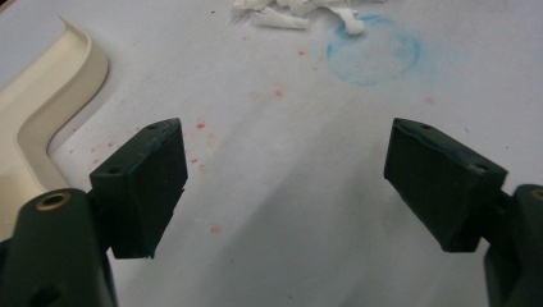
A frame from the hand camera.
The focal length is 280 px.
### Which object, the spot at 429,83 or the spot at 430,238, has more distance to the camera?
The spot at 429,83.

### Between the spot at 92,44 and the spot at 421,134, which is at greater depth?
The spot at 92,44.

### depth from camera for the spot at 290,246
Approximately 110 mm.

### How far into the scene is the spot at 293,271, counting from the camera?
Approximately 106 mm.

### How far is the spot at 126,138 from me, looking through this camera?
Approximately 162 mm.

